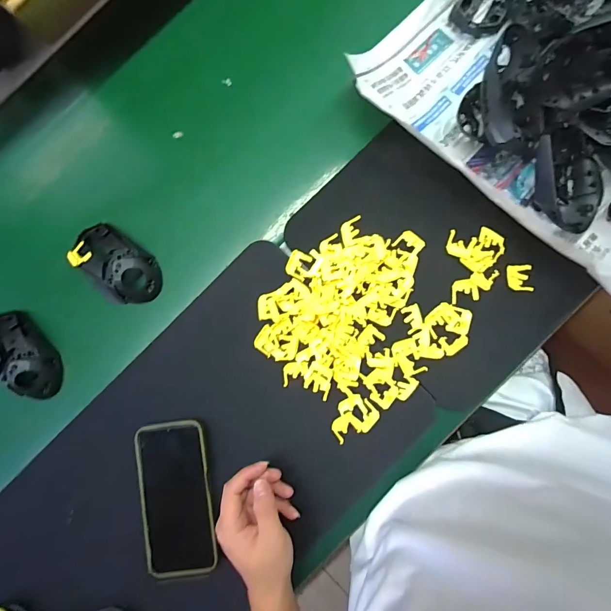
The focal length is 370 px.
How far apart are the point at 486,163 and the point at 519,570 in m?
0.390

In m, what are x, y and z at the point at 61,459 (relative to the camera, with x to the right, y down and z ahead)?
(-0.285, 0.180, 0.433)

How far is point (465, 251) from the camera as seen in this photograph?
1.393ft

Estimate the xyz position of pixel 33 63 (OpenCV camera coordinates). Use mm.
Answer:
(-355, -316, 484)

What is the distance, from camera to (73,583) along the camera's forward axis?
42.4 cm

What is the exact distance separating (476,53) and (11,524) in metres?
0.773

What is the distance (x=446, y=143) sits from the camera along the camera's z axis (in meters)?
0.425

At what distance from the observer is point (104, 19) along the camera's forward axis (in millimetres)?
532

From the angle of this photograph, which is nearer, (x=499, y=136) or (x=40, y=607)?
(x=499, y=136)

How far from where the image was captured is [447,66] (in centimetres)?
44.1

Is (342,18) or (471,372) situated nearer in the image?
(471,372)

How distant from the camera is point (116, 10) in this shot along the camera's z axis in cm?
53.6

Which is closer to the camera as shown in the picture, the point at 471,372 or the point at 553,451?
the point at 553,451

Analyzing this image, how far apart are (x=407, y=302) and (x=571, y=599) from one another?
0.916 feet

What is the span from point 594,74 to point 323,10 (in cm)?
36.2

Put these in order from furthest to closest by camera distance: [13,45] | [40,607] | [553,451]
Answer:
1. [13,45]
2. [40,607]
3. [553,451]

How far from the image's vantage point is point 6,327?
0.435m

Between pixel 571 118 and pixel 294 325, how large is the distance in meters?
0.400

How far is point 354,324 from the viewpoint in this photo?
42.4cm

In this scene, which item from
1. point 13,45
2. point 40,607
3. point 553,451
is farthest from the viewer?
point 13,45

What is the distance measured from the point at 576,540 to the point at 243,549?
0.905ft

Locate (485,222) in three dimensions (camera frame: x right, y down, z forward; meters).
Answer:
(0.206, -0.095, 0.423)

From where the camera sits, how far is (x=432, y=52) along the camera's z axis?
1.482 ft
